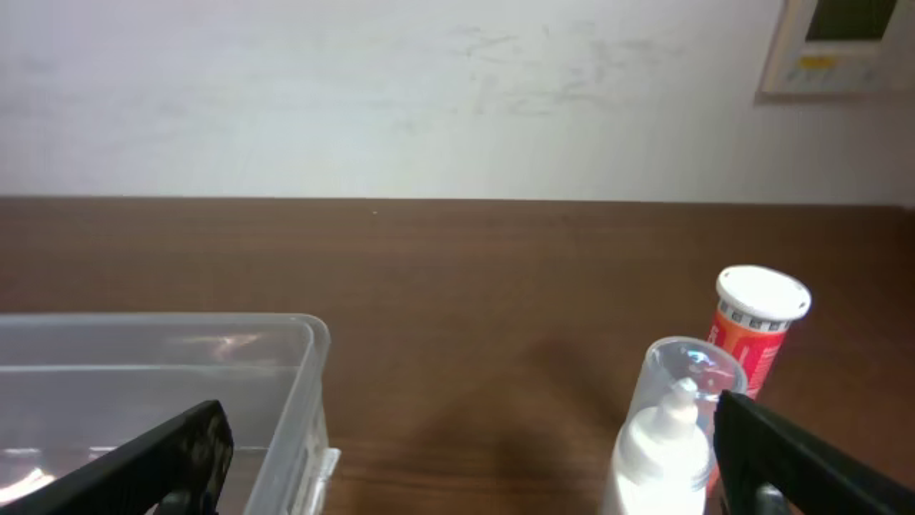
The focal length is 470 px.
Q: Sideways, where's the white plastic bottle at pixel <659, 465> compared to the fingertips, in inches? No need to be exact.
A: Measured sideways from the fingers, the position of the white plastic bottle at pixel <659, 465> is 3 in to the right.
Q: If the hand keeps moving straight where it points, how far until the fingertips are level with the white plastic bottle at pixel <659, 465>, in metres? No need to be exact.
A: Only counting the approach direction, the white plastic bottle at pixel <659, 465> is forward of the fingertip plane by 0.04 m.
